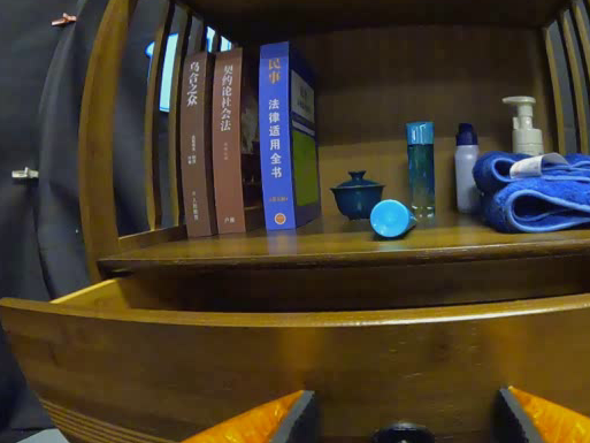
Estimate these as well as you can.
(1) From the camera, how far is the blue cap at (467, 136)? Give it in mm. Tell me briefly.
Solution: The depth of the blue cap at (467, 136) is 451 millimetres.
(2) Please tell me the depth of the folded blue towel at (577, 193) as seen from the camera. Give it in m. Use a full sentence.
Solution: The camera sees the folded blue towel at (577, 193) at a depth of 0.232 metres.
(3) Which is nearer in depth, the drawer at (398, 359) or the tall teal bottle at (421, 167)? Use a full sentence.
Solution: In the depth comparison of the drawer at (398, 359) and the tall teal bottle at (421, 167), the closer one is the drawer.
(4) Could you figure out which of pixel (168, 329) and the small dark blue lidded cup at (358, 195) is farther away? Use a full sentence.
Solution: Of pixel (168, 329) and the small dark blue lidded cup at (358, 195), the one farther from the camera is the small dark blue lidded cup at (358, 195).
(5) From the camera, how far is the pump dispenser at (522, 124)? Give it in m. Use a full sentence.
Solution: The estimated depth of the pump dispenser at (522, 124) from the camera is 0.426 metres.
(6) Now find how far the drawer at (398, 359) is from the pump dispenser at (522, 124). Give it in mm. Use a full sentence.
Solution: The distance from the pump dispenser at (522, 124) to the drawer at (398, 359) is 448 millimetres.
